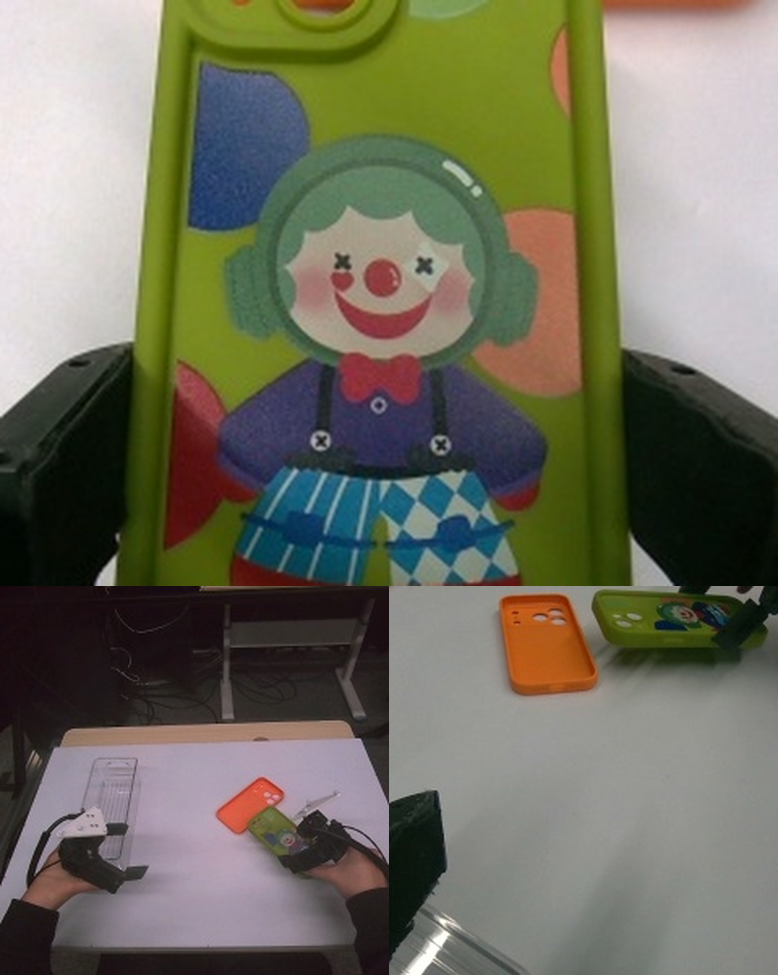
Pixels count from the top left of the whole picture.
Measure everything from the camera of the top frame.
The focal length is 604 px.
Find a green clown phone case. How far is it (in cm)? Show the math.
Location: (389, 362)
Edges: (137, 332), (615, 332)
Span in the image = 615 − 137 = 478 px
Real span ≈ 6.5 cm
Distance from the camera = focal length × real span ÷ span in the image = 604 × 6.5 ÷ 478 = 8.2 cm
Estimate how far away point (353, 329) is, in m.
0.08
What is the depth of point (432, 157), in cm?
8.6
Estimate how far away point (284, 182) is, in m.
0.09
